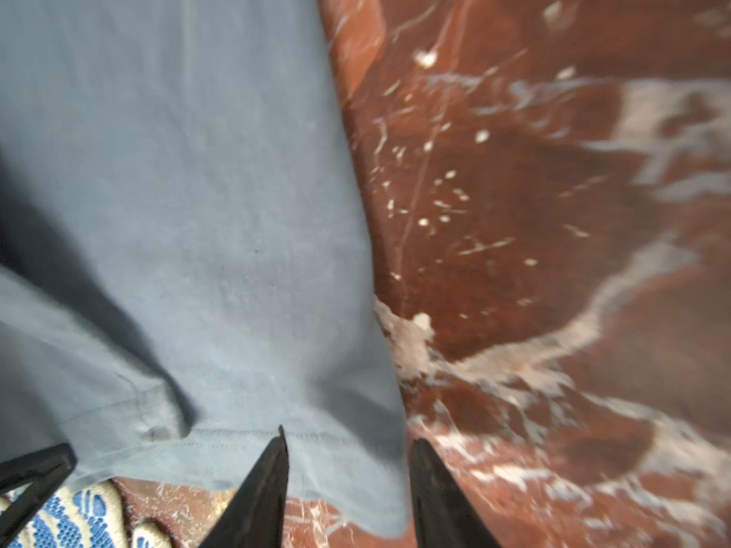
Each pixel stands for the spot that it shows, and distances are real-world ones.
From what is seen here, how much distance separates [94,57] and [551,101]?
0.402ft

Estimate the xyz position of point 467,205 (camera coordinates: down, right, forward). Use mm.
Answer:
(-17, 27, 84)

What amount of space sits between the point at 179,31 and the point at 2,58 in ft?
0.208

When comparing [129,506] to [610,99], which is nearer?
[610,99]

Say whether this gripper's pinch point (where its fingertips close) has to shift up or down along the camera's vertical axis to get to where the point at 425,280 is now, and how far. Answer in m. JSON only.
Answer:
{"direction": "up", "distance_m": 0.049}

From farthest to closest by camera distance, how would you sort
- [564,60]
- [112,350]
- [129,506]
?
[129,506] > [112,350] > [564,60]

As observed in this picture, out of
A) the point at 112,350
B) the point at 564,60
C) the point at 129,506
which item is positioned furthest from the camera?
the point at 129,506

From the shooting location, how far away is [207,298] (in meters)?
0.098

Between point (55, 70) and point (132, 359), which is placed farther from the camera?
point (132, 359)

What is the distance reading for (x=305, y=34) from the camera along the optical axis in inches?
2.97

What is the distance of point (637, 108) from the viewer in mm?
72

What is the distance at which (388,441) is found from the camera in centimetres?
10.3

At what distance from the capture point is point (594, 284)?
3.32 inches

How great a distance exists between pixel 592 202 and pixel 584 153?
1.1 cm

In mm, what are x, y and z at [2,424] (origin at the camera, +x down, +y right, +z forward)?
(68, -174, 135)

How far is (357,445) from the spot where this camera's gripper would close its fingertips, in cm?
1.1

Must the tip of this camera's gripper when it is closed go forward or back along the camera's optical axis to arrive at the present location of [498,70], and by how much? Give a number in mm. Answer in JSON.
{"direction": "back", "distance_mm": 20}

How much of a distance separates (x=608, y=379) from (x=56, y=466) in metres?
0.219

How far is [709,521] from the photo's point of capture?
98mm

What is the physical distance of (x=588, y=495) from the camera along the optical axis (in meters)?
0.103

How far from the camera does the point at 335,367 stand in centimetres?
10.1

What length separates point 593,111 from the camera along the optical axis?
0.073 m

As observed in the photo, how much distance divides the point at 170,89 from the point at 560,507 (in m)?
0.172

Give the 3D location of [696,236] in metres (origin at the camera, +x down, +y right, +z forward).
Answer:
(-0.008, 0.076, 0.077)

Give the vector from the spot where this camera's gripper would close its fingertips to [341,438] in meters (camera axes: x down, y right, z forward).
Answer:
(0.002, -0.001, 0.011)

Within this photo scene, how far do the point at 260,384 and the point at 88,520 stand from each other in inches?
6.43

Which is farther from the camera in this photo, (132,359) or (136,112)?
(132,359)
